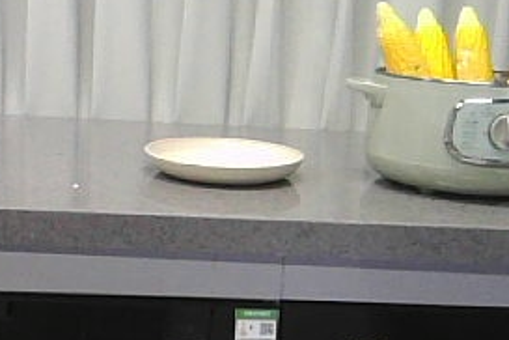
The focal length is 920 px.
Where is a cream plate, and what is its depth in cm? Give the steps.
Pixel: (200, 167)
Edges: (149, 158), (298, 164)
Apparent size = √((298 - 149)² + (164 - 158)²) = 149 px
Actual size ≈ 17.2 cm
Distance = focal length · actual size / apparent size = 920 · 17.2 / 149 = 106.2 cm
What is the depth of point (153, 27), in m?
1.513
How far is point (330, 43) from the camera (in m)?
1.503
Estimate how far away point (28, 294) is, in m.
0.928
